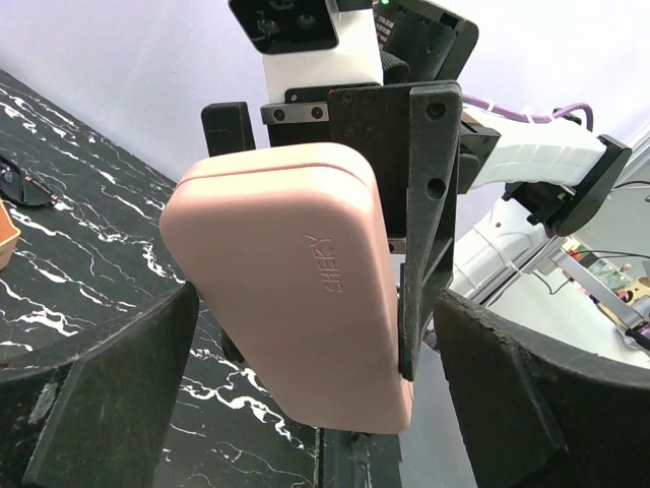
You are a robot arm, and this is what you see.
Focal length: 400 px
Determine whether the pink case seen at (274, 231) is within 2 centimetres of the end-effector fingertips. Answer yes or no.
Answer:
No.
